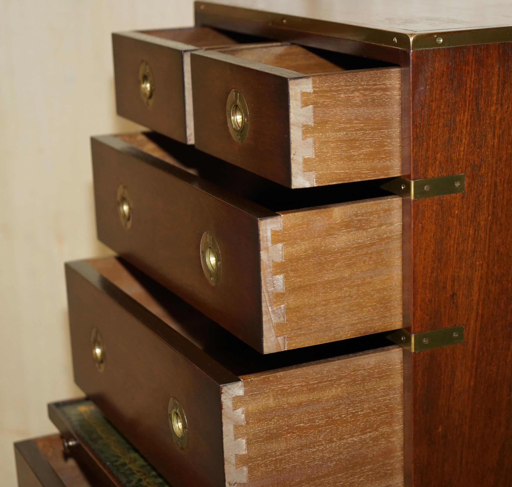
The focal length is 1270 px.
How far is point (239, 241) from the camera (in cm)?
112.7
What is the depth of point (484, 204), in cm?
114.5
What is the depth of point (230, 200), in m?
1.145
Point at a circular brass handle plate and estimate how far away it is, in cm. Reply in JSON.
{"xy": [237, 115], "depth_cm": 116.0}
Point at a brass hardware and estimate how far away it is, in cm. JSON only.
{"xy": [426, 186], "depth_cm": 111.8}
